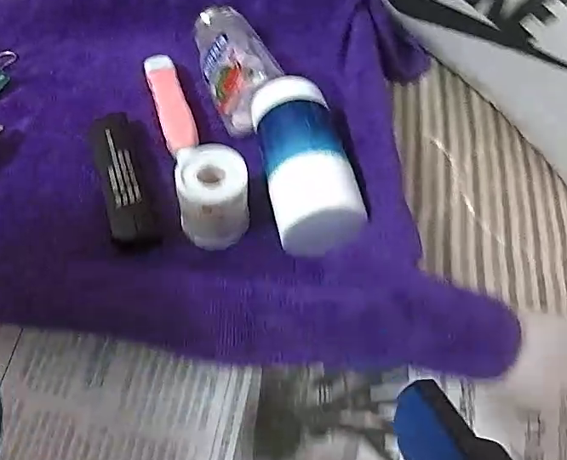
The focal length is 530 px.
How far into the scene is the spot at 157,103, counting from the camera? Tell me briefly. From the lens, the spot at 157,103 is about 25.4 centimetres away.
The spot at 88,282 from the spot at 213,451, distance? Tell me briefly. A string stretched from the spot at 88,282 to the spot at 213,451 would measure 7.5 centimetres.
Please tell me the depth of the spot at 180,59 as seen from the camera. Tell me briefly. The spot at 180,59 lies at roughly 28.9 centimetres from the camera.
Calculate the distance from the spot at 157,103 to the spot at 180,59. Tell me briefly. A string stretched from the spot at 157,103 to the spot at 180,59 would measure 5.0 centimetres.
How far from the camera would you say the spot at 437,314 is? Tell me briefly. The spot at 437,314 has a depth from the camera of 17.3 centimetres.
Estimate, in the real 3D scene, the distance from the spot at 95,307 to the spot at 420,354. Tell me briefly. A string stretched from the spot at 95,307 to the spot at 420,354 would measure 12.1 centimetres.
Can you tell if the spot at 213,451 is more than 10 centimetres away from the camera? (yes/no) Yes.
